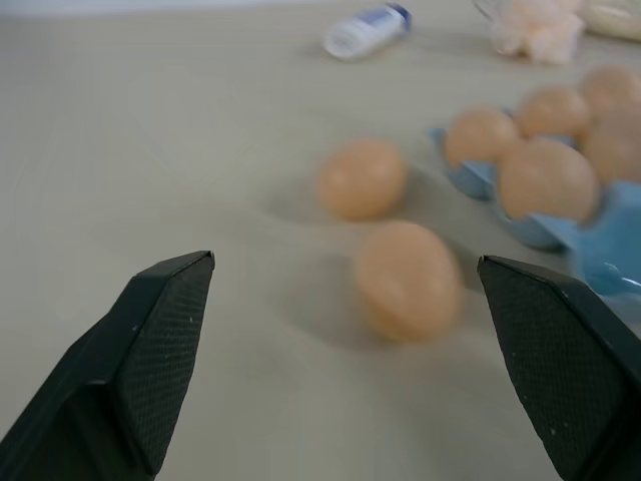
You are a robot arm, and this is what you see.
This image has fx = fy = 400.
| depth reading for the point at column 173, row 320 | 76 mm. |
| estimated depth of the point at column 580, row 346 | 64 mm. |
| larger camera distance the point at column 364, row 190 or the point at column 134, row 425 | The point at column 364, row 190. |
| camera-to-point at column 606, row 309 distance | 68 mm. |
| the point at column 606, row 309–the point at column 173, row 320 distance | 79 mm. |
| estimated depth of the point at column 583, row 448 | 63 mm. |
